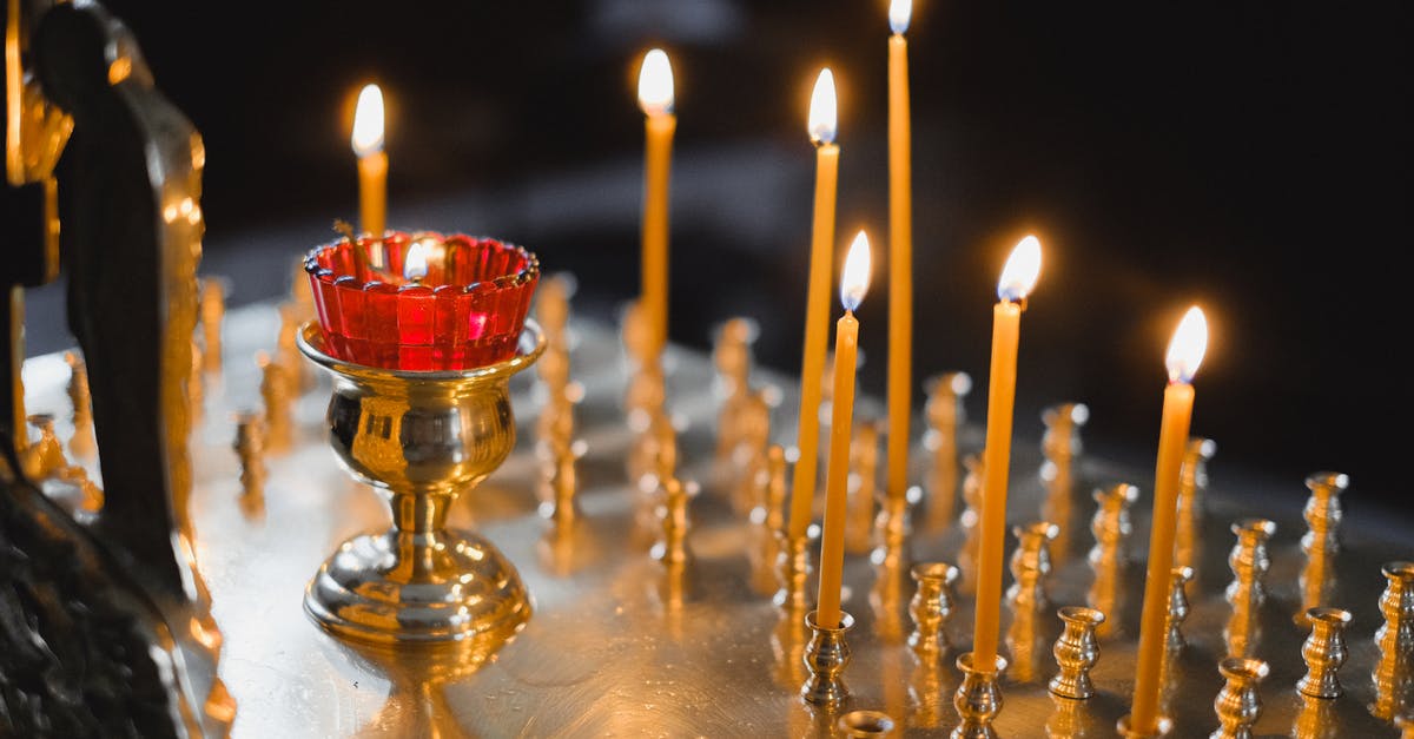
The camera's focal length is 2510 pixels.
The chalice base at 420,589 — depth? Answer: about 76.5 cm
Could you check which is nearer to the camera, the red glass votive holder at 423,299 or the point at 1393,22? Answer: the red glass votive holder at 423,299
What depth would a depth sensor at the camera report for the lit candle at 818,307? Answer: about 82.9 cm
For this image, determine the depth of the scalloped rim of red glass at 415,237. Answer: about 79.5 cm
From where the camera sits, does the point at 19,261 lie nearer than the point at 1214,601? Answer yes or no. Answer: yes
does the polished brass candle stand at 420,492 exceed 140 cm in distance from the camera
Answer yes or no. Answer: no
